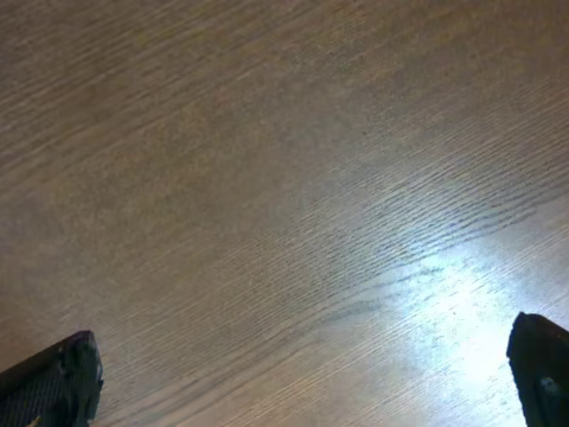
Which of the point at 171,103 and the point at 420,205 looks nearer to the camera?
the point at 171,103

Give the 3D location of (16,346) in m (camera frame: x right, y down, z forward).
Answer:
(-0.154, 0.076, 0.219)

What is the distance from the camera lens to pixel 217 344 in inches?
9.52

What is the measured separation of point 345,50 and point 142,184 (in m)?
0.136

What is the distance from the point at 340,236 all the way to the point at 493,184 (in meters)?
0.109

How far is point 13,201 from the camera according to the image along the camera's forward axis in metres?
0.202

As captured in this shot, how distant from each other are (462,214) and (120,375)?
9.47 inches

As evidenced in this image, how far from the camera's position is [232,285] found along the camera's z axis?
0.771 ft

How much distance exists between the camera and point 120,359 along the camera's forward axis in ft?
0.763

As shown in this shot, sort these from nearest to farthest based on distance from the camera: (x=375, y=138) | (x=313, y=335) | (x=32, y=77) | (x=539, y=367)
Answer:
1. (x=539, y=367)
2. (x=32, y=77)
3. (x=375, y=138)
4. (x=313, y=335)

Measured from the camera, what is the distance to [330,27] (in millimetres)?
212

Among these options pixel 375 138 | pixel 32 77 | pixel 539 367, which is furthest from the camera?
pixel 375 138

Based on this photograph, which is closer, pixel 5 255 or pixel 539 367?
pixel 539 367

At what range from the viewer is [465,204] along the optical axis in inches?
9.92

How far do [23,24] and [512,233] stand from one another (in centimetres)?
31.4

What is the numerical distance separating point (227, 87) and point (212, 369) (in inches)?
6.79

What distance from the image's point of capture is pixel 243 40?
0.673 feet

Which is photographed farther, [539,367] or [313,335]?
[313,335]

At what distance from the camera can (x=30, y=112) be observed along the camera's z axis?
0.194 m

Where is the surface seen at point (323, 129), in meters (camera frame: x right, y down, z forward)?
(0.022, -0.049, 0.224)

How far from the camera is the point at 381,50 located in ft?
0.720

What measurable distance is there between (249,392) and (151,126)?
0.178m

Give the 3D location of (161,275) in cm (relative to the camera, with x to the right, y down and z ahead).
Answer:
(-7.2, 3.6, 22.5)
